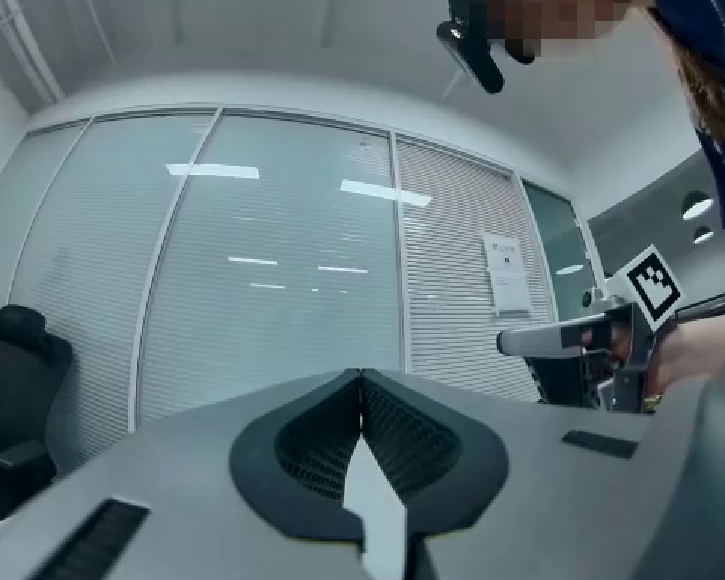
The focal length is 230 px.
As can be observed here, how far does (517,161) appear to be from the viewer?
1561mm

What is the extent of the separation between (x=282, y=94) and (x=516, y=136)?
214.0 cm

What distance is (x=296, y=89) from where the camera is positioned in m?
1.14

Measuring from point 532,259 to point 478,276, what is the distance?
547 mm

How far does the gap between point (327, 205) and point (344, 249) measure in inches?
9.19

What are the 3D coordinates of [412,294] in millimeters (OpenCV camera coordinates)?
(224, 22, 1015)

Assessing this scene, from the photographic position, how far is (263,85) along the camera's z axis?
1086mm

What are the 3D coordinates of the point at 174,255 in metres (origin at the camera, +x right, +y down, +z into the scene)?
(-0.792, -0.126, 0.787)

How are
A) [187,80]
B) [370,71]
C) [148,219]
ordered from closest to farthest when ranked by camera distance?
[148,219]
[187,80]
[370,71]

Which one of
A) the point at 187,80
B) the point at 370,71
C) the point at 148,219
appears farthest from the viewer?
the point at 370,71

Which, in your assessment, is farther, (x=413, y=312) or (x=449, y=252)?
(x=449, y=252)

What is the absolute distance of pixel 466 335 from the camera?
1040 mm

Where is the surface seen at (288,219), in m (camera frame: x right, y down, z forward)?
(-0.330, -0.312, 0.951)

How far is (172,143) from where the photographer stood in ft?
2.83

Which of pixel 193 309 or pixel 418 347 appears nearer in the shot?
pixel 193 309

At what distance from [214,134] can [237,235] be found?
67.2 centimetres

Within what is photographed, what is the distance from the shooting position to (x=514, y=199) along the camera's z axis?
1.41m

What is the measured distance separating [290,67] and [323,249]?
5.068ft

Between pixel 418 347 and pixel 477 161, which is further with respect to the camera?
pixel 477 161

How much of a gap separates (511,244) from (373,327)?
103.3cm

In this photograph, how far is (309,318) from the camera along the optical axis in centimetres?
88.8

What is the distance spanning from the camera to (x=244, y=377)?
30.74 inches

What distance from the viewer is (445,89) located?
1544 mm
